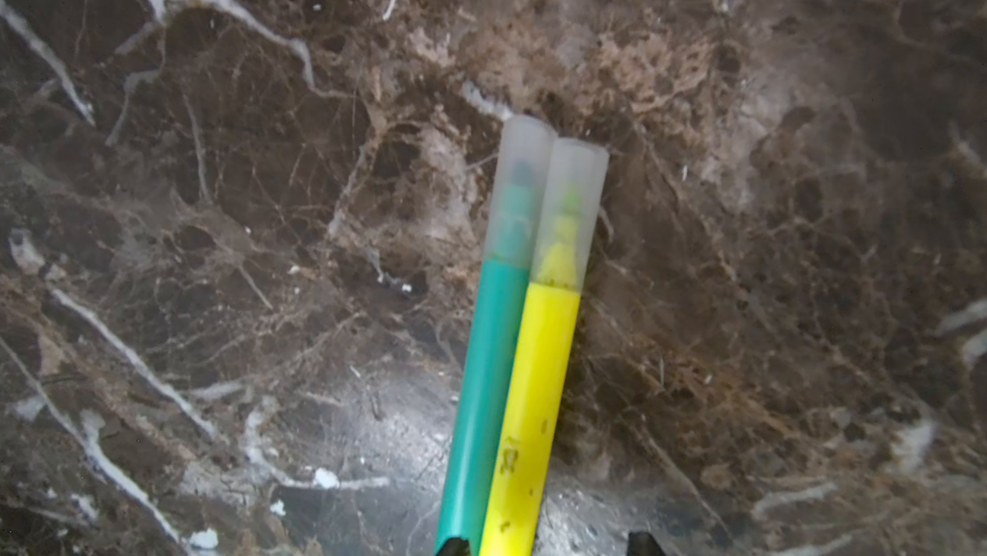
Operator: Depth to the translucent pen cap at (578,160), please. Report lengths in cm. Digits only.
Robot: 10.2
Operator: Edge to edge, how wide is the translucent pen cap at (578,160)? Report lengths in cm. Digits only.
Robot: 1.5
